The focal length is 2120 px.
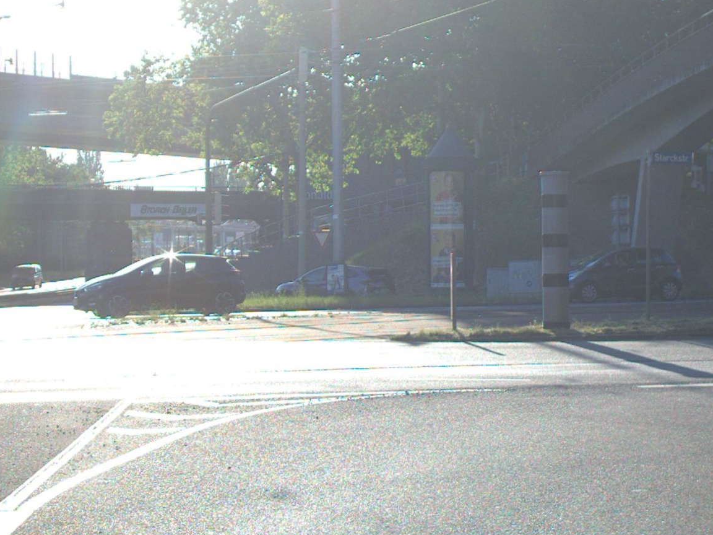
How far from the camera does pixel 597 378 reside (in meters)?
23.7

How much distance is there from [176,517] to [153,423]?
6094 millimetres

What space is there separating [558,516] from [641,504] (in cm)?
87

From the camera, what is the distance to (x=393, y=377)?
2372cm

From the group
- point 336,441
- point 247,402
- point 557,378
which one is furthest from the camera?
point 557,378

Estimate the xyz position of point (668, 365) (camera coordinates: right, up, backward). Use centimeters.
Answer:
(384, -120, -2609)

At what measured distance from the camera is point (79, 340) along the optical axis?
105 ft

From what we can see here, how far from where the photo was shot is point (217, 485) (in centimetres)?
1345

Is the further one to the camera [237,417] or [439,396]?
[439,396]

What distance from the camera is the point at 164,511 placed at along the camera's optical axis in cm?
1204

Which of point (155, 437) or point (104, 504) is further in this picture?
point (155, 437)

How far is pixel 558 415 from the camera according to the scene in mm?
18896

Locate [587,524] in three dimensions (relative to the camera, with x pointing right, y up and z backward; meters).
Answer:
(1.27, -1.41, -11.69)

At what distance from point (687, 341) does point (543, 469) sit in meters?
17.2

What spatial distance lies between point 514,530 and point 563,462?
3559 mm

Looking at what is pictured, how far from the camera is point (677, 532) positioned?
11458mm

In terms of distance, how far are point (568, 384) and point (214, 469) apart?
902cm

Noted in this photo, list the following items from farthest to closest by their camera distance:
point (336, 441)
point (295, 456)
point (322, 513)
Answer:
1. point (336, 441)
2. point (295, 456)
3. point (322, 513)

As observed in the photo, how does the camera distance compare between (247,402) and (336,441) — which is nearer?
(336,441)

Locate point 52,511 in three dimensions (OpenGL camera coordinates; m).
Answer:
(-1.74, -1.39, -12.12)

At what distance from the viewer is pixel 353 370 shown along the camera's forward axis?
81.3 feet

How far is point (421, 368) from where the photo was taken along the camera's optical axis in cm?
2533

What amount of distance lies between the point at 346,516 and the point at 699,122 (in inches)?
2175
